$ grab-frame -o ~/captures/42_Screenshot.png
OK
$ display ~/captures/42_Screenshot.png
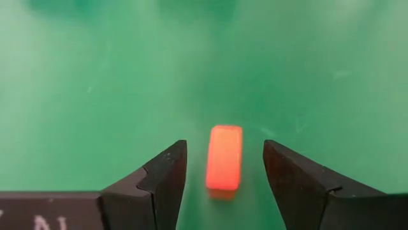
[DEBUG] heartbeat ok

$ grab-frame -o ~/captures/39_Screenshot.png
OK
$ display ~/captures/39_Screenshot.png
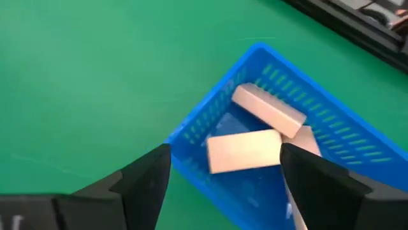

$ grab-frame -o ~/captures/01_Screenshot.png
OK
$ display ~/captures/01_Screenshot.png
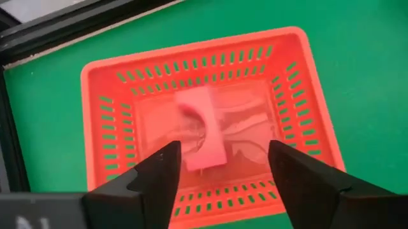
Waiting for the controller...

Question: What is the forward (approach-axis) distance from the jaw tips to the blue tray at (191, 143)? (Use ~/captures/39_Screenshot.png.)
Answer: ~5 centimetres

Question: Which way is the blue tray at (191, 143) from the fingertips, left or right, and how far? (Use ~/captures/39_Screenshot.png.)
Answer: left: 2 centimetres

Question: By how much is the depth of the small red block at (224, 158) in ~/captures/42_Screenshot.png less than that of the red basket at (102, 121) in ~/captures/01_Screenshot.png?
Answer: 4 centimetres

